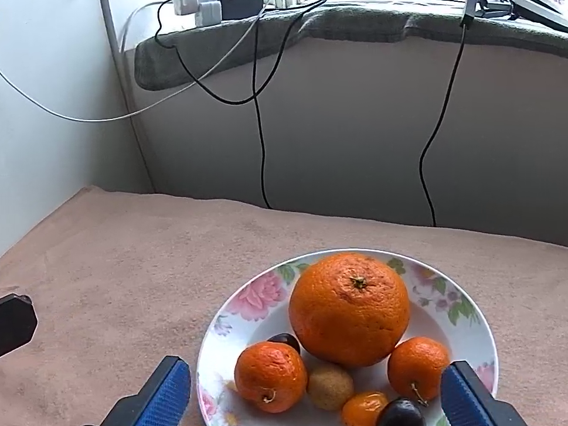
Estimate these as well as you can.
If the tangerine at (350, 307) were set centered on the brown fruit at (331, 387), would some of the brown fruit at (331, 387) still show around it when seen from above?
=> no
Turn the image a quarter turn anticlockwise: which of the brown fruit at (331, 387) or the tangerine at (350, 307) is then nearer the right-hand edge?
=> the brown fruit
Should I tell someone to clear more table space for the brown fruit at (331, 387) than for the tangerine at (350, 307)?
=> no
